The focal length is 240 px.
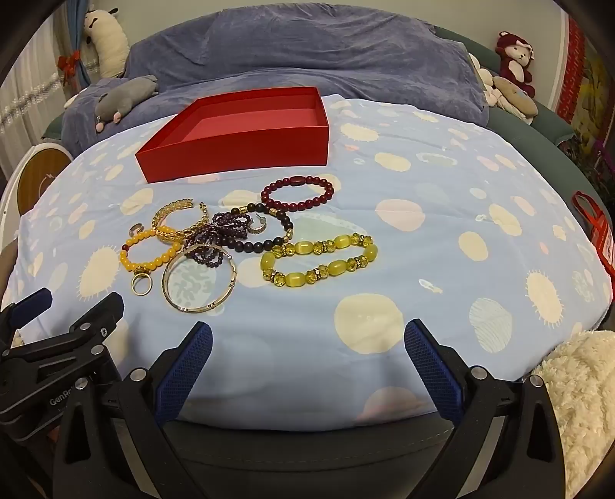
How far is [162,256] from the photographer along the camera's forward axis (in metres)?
0.177

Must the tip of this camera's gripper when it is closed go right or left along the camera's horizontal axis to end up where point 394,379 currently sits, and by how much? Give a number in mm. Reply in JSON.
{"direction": "right", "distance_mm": 50}

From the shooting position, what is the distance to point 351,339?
0.463ft

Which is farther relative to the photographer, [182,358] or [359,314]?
[359,314]

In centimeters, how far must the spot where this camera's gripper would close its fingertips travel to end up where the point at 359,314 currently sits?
3.9

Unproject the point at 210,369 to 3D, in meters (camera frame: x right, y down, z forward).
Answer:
(-0.061, 0.069, 0.127)

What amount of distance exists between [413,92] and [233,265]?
43.15 inches

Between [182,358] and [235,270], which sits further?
[235,270]

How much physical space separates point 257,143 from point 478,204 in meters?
0.265

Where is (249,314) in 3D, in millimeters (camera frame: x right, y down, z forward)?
(-40, 37, 152)

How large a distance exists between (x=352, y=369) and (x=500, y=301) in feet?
0.460

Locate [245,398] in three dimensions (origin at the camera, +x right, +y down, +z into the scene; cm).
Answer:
(-3.7, 8.1, 11.8)

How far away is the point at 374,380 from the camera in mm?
124

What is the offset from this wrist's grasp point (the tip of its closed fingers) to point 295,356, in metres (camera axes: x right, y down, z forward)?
(-0.009, 0.022, 0.005)

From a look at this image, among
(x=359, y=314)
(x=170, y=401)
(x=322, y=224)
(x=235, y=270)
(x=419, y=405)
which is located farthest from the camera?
(x=322, y=224)

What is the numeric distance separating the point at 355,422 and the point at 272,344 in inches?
2.75

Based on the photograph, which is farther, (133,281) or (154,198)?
(154,198)

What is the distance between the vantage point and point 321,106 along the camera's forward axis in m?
0.289

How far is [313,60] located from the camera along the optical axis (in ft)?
3.061

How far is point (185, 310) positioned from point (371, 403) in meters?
0.138

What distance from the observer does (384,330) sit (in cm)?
14.4

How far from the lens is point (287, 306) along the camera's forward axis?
0.511ft

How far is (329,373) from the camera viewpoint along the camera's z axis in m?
0.127

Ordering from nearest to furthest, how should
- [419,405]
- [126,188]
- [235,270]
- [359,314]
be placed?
1. [419,405]
2. [359,314]
3. [235,270]
4. [126,188]

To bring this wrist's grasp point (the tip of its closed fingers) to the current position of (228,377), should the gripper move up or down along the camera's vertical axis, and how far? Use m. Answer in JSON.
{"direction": "down", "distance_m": 0.036}

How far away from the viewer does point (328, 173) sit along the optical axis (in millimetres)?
251

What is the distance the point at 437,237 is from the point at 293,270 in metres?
0.132
